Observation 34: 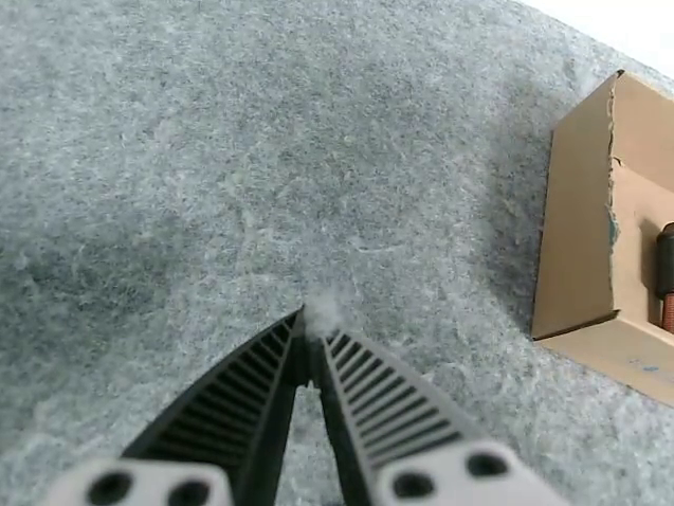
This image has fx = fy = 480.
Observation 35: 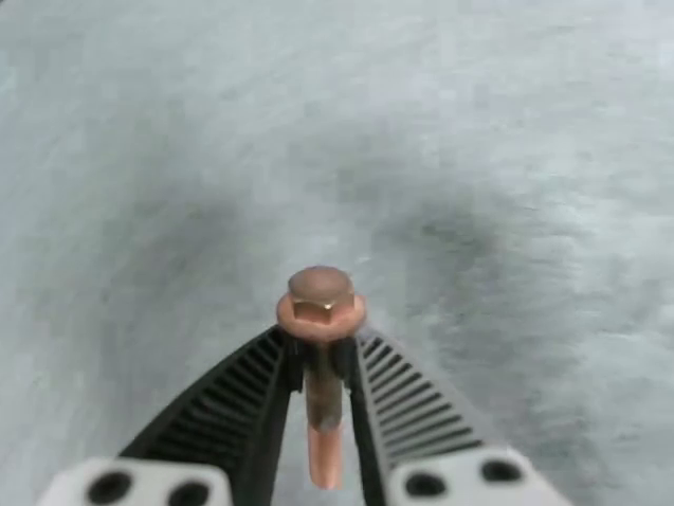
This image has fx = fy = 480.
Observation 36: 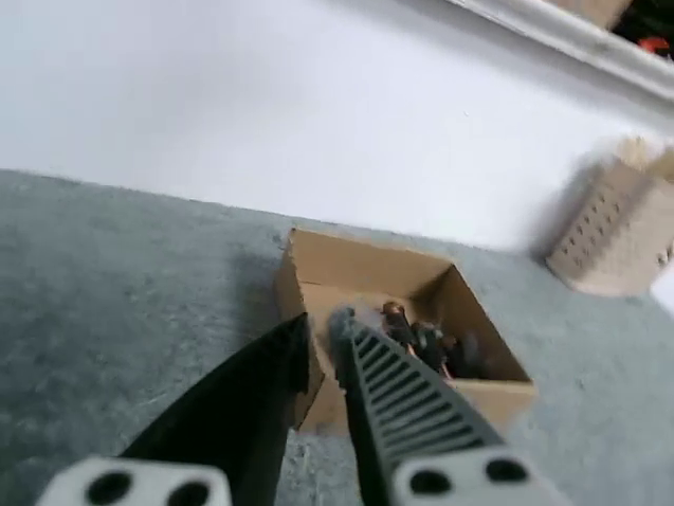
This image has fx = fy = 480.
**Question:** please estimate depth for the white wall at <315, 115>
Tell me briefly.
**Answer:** It's about 17.9 inches away.

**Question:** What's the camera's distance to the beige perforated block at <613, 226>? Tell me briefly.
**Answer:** 22.6 inches or so.

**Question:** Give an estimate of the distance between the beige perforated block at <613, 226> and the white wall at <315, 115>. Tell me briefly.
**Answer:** The distance is about 15.1 inches.

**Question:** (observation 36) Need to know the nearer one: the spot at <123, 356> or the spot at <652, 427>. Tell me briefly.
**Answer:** That would be the spot at <123, 356>.

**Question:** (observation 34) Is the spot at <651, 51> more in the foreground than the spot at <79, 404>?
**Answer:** no

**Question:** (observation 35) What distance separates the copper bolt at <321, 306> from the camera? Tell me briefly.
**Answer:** About 4.5 inches from the camera.

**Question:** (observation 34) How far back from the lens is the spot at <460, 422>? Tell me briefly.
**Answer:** 3.4 inches from the camera.

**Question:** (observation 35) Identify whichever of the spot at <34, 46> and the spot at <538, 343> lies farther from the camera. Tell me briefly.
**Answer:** The spot at <34, 46> is deeper.

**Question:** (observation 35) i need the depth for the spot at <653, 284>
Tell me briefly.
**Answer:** The depth is 10.7 inches.

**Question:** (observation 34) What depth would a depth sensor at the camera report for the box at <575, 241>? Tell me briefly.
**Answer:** 9.2 inches.

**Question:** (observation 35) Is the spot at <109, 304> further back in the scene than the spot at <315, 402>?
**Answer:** yes

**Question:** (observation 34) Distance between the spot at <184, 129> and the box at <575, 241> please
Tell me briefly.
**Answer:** 7.6 inches or so.

